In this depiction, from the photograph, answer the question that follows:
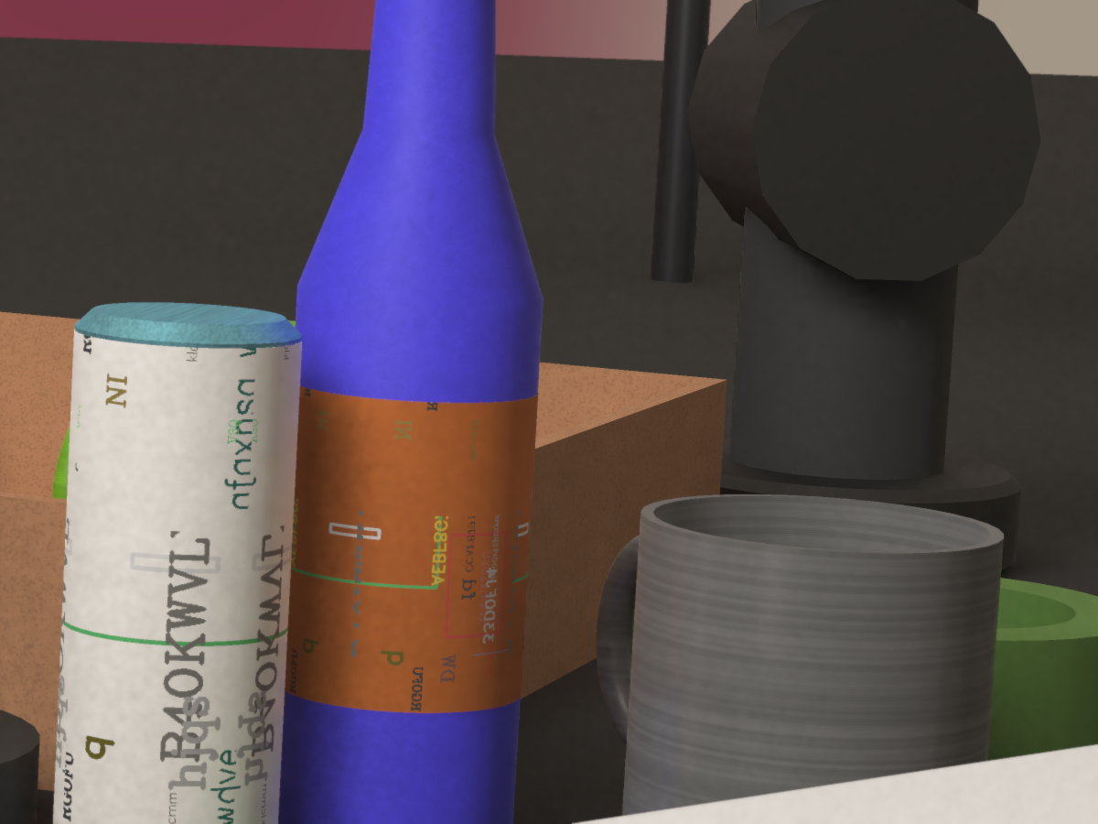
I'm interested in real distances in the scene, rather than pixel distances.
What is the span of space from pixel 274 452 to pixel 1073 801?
16.76 inches

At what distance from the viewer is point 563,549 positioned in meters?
1.21

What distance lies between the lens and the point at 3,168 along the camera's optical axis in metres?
3.23

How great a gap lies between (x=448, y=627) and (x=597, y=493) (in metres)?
0.29

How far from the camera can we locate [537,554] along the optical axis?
118.5 centimetres

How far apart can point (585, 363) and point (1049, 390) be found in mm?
242

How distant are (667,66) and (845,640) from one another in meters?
1.64

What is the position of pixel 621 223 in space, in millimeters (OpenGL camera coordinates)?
(55, 142, -3019)

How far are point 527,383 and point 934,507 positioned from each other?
1.579 ft

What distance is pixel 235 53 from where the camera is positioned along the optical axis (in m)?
5.78

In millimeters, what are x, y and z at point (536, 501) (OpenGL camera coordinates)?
(-4, -26, -1179)

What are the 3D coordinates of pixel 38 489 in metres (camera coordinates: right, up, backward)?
(-0.186, -0.028, -1.454)

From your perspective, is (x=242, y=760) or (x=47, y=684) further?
(x=47, y=684)

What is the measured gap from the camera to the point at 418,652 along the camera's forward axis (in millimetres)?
953

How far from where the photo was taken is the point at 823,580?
0.93m

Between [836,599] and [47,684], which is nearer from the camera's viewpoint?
[836,599]

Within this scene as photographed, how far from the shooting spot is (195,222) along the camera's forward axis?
2.81 meters

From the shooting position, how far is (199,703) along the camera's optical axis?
0.92 metres

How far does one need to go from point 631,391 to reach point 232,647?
1.567 ft

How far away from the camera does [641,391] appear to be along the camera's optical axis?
1381 mm
